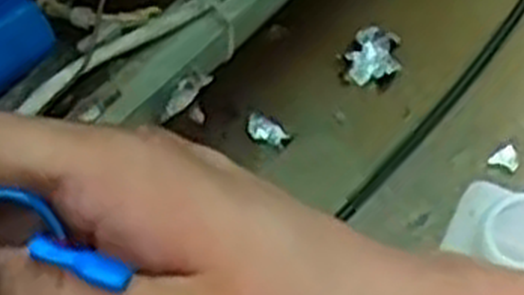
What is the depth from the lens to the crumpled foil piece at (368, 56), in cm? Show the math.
Edge pixels: (379, 26), (379, 87)
Actual span across the view ~ 4.2 cm
Apparent span = 87 - 26 = 61 px
Focal length ~ 1050 px
Distance = focal length * actual span / apparent span = 1050 * 4.2 / 61 = 72.3 cm
